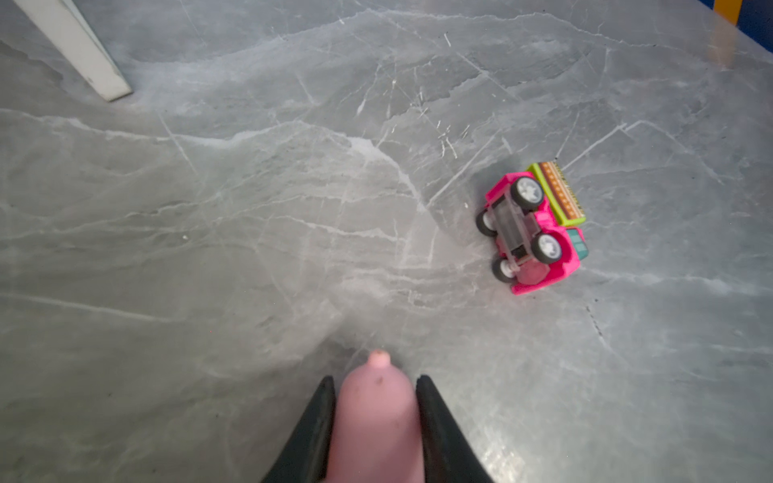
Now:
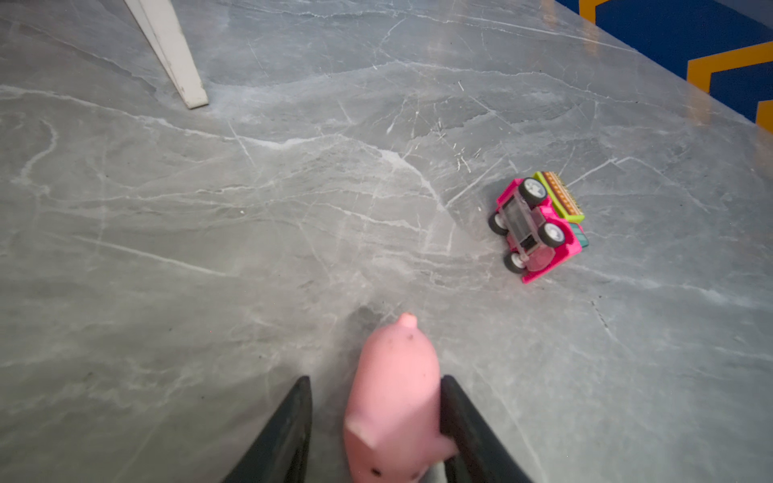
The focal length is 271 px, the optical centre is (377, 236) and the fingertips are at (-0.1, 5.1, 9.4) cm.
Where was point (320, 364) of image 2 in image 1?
[286, 415]
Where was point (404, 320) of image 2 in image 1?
[373, 361]
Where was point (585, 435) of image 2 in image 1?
[571, 460]
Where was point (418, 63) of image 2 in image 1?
[395, 11]
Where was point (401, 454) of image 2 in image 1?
out of view
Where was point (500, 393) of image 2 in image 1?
[483, 424]
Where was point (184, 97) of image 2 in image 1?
[95, 89]
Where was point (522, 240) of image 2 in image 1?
[513, 248]
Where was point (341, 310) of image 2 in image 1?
[307, 349]
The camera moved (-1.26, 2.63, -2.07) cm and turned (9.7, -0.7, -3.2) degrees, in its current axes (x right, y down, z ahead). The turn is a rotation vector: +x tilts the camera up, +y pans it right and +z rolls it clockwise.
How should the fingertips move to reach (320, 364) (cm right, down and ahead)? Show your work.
Match in image 1: (286, 415)
Lens distortion: small
With the camera's turn undone = (286, 415) rotated by (-9.7, 0.7, 3.2) degrees = (265, 482)
Parallax in y = 482 - 364 = 118 px
Pixels from centre = 482 - 236 = 246 px
Depth = (focal length * move down - pixels from centre * move ahead) / parallax = (271 * 2.63 - 246 * (-2.07)) / 118 = (712.73 - (-509.22)) / 118 = 1221.95 / 118 = 10.4 cm
Right of the camera ~ -2.1 cm
Down from the camera ~ 4.5 cm
Offset = (right, down, depth) - fingertips = (-2.1, 4.5, 10.4) - (-0.1, 5.1, 9.4) = (-2.0, -0.6, 1.0) cm
Between the fingers? maybe
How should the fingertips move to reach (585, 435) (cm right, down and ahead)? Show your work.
Match in image 1: (571, 460)
Lens distortion: small
With the camera's turn undone = (571, 460) rotated by (-9.7, 0.7, 3.2) degrees = (596, 568)
Parallax in y = 568 - 435 = 133 px
Pixels from centre = 568 - 236 = 332 px
Depth = (focal length * move down - pixels from centre * move ahead) / parallax = (271 * 2.63 - 332 * (-2.07)) / 133 = (712.73 - (-687.24)) / 133 = 1399.97 / 133 = 10.5 cm
Right of the camera ~ 8.1 cm
Down from the camera ~ 7.2 cm
Offset = (right, down, depth) - fingertips = (8.1, 7.2, 10.5) - (-0.1, 5.1, 9.4) = (8.2, 2.1, 1.1) cm
Between the fingers? no
